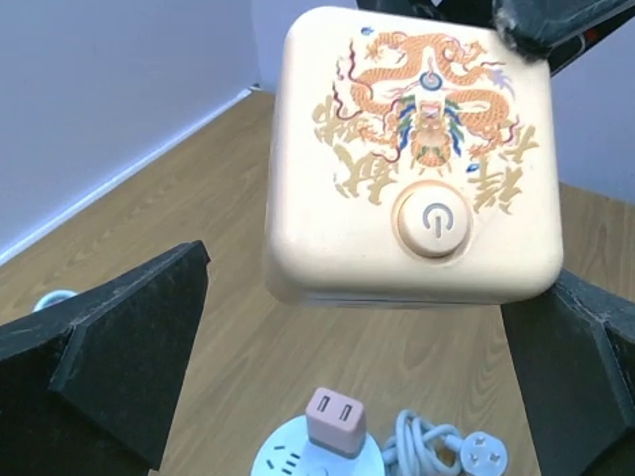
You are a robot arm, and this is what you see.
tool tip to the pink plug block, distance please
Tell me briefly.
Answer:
roughly 0.273 metres
